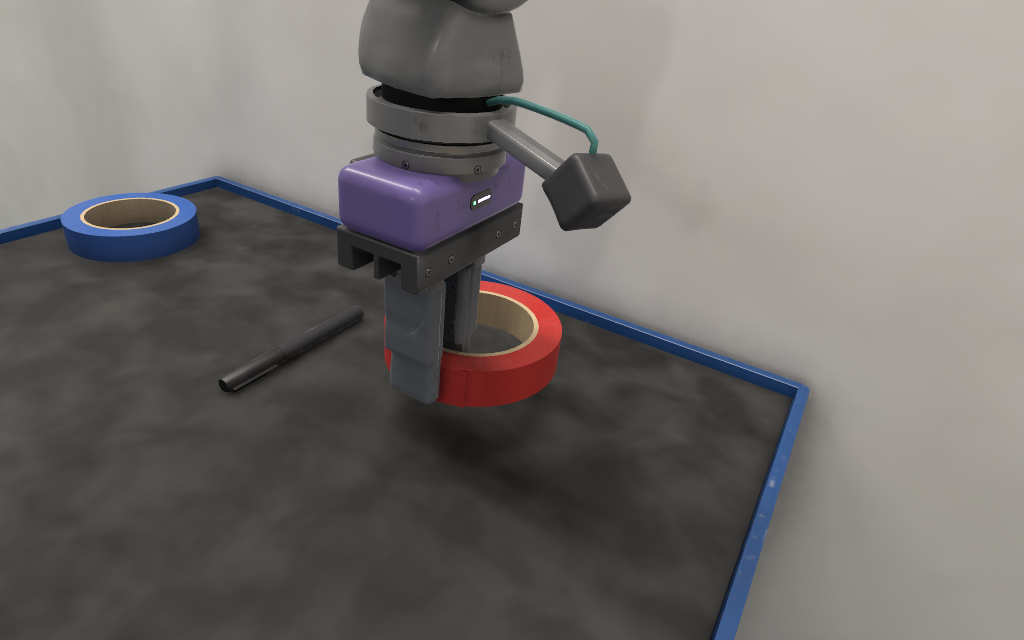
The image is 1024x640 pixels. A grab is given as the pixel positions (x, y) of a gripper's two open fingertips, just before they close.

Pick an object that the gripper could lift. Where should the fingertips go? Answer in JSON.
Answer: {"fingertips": [[278, 335], [323, 363]]}

